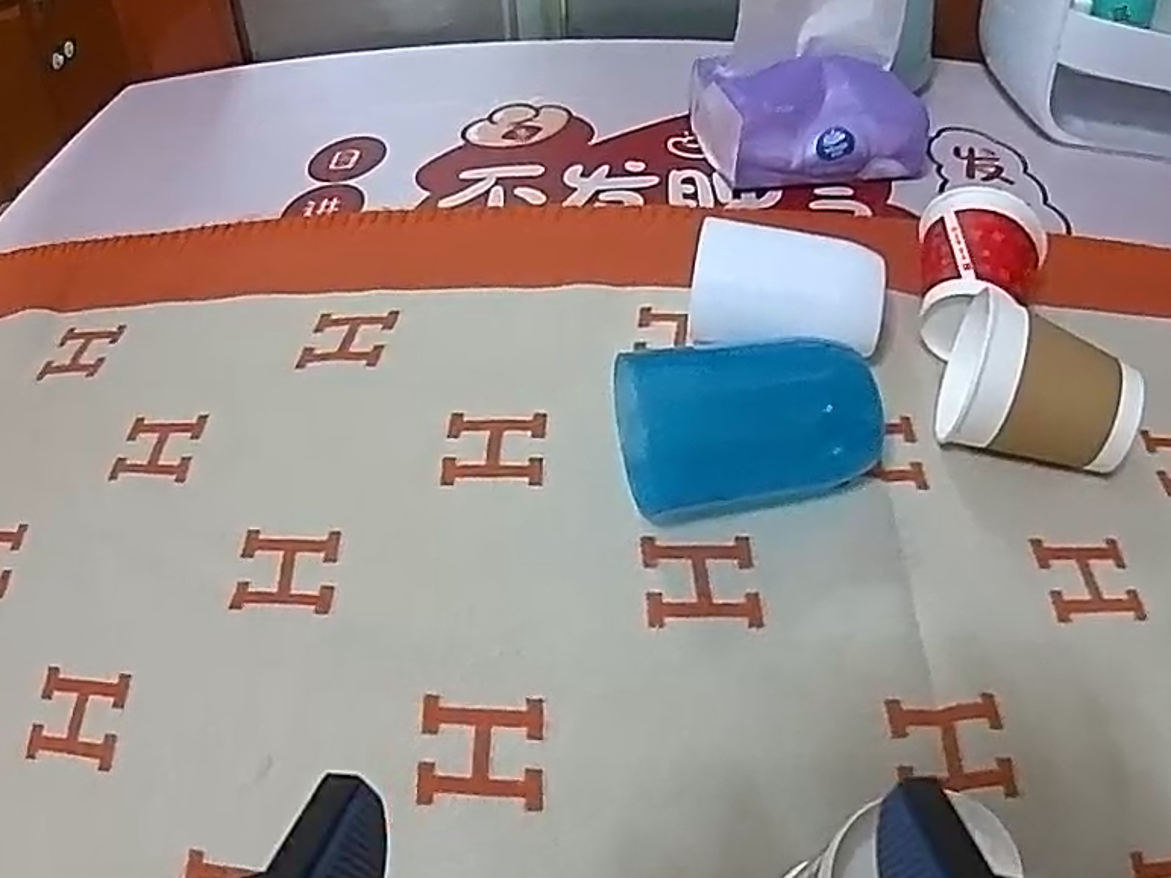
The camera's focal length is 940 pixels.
<question>A gripper sweeps horizontally across the image from the right edge to the left edge. Which does it pass first, the blue plastic cup at (765, 423) or the brown paper cup at (1026, 390)?</question>
<answer>the brown paper cup</answer>
<question>Is the claim 'the brown paper cup at (1026, 390) is not on the right side of the photo' correct?</question>
<answer>no</answer>
<question>If only the left half of the picture were kept, would the blue plastic cup at (765, 423) be cropped out?</question>
<answer>yes</answer>
